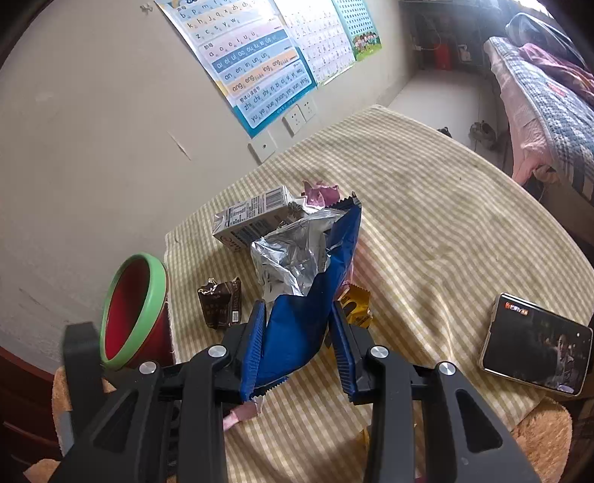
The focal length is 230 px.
Q: What's the depth of the wall poster at (x=249, y=60) in this frame, in metres?
A: 0.557 metres, roughly.
Q: Which is nearer in depth, the blue bag at (x=306, y=283) or the checked tablecloth at (x=426, y=223)?
A: Closer: the blue bag
Q: What's the z-distance of pixel (x=357, y=383) from the camera, in metres?
A: Approximately 0.064 metres.
Q: Tell me how far it is between the checked tablecloth at (x=426, y=223) and pixel (x=379, y=250). Give it in metres.
A: The distance is about 0.068 metres.
Q: the camera and pixel (x=379, y=250) less than 0.16 metres apart?
A: No
